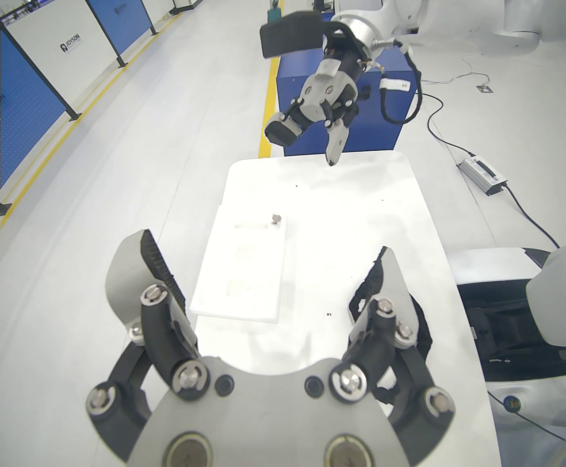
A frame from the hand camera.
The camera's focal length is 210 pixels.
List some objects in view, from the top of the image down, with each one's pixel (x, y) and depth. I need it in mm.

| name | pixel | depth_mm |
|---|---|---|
| blue partition panel | [369, 131] | 705 |
| grey power adapter | [487, 178] | 1203 |
| white foam tray | [240, 276] | 508 |

